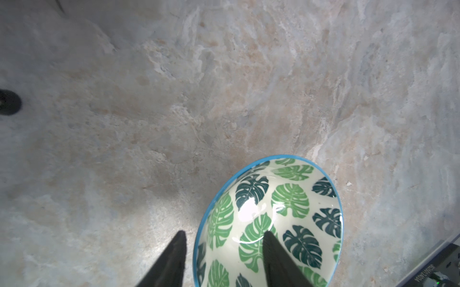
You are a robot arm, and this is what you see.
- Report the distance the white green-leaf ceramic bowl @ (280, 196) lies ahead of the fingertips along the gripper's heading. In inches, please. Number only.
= 2.4
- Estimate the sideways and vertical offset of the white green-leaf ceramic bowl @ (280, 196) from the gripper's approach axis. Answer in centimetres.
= 5.5 to the right, then 2.6 down
